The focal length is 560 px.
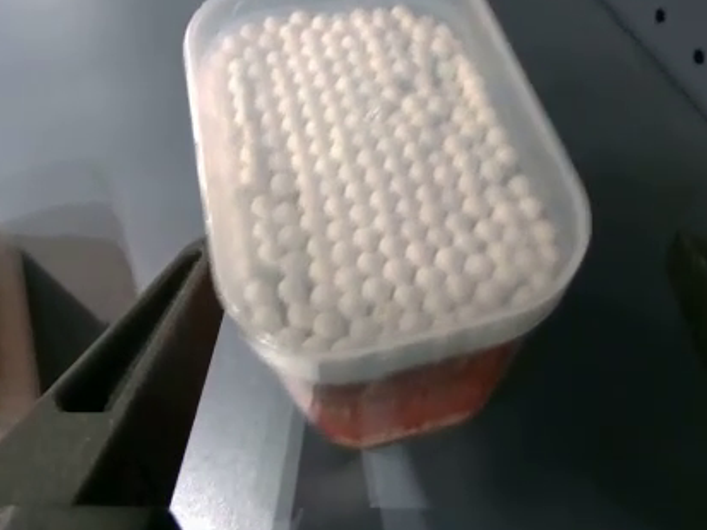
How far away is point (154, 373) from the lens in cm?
9.0

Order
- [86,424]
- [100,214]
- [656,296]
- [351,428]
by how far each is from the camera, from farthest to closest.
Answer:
[100,214], [656,296], [351,428], [86,424]

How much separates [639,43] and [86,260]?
0.226 meters

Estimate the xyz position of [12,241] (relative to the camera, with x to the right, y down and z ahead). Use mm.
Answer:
(-110, -7, 193)

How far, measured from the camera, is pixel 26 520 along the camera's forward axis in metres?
0.068

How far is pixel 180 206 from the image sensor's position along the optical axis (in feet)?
0.646

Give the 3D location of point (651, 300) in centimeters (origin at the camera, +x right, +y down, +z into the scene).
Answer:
(9.1, 1.1, 16.3)

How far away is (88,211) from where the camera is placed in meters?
0.198

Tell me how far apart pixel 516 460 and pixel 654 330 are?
5.8 cm

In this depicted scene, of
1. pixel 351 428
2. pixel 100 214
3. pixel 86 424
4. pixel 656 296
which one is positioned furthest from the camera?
pixel 100 214

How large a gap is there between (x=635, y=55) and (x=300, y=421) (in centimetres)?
19.4

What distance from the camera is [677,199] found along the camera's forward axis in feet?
0.603

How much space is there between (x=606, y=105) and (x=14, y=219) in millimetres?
214

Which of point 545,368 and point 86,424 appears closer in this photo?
point 86,424

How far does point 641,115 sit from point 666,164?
0.024 metres

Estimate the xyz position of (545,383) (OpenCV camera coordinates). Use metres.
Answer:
(0.054, 0.033, 0.153)

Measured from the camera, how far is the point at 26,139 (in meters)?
0.214

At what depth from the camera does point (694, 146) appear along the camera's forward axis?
0.638ft

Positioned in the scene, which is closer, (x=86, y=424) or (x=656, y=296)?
(x=86, y=424)

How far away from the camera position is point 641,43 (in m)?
0.223

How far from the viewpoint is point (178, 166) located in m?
0.205

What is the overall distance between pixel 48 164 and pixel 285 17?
13.4 cm

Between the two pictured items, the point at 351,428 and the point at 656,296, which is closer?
the point at 351,428
